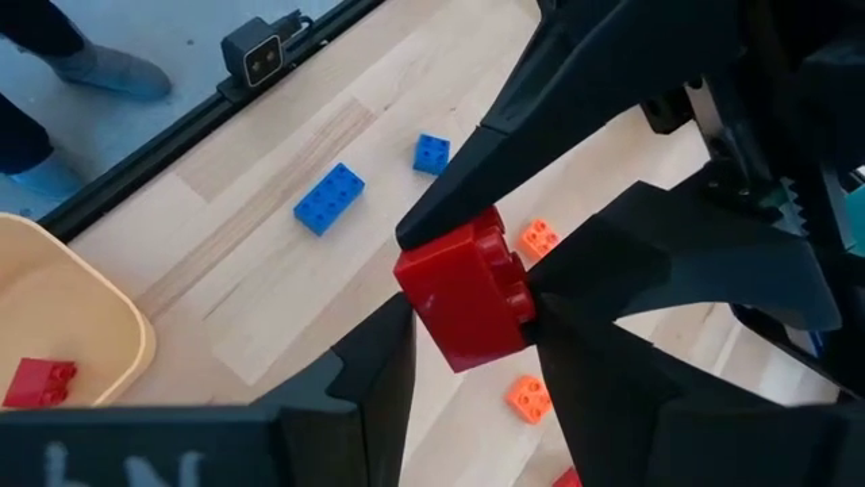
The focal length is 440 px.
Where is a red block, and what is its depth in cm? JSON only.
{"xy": [471, 287], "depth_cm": 9.8}
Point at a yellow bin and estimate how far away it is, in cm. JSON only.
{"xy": [68, 325], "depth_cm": 33.6}
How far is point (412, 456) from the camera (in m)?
0.380
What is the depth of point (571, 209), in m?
0.489
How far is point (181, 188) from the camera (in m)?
0.388
